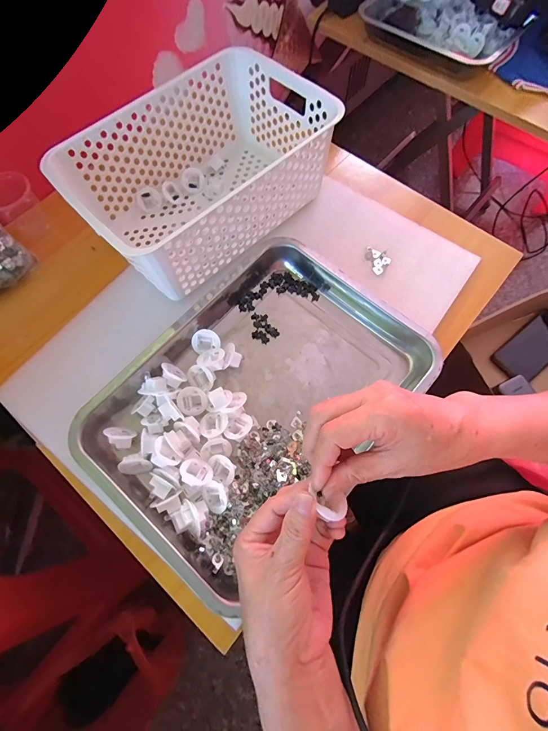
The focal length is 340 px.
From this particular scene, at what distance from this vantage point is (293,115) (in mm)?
484

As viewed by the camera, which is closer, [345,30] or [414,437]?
[414,437]

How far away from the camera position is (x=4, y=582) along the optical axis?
52.3 cm

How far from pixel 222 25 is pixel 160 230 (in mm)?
412

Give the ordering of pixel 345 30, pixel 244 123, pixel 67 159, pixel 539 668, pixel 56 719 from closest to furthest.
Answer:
pixel 539 668, pixel 67 159, pixel 244 123, pixel 345 30, pixel 56 719

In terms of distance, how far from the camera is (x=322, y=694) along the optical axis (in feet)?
0.774

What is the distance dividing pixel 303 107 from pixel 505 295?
96.1 cm

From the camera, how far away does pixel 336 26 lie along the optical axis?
0.689m

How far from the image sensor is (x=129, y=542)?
1.230 ft

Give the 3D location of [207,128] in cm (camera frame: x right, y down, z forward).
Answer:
(-10.5, -37.2, 52.8)

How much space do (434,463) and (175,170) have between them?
554 mm

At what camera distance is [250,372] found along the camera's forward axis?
430 mm

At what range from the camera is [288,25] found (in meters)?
0.711

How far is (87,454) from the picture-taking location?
36.4cm

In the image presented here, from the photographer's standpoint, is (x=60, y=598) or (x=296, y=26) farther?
(x=296, y=26)

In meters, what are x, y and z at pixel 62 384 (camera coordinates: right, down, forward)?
(-0.279, 0.026, 0.444)

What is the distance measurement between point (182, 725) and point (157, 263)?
1.135 m

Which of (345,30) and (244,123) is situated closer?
(244,123)

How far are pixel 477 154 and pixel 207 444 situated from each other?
1.401 m

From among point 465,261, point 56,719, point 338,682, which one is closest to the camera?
point 338,682

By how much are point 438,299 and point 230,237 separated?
29.3 cm

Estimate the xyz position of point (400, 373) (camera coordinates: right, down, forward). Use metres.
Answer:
(0.160, 0.010, 0.426)

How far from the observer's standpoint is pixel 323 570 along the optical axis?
0.280 m
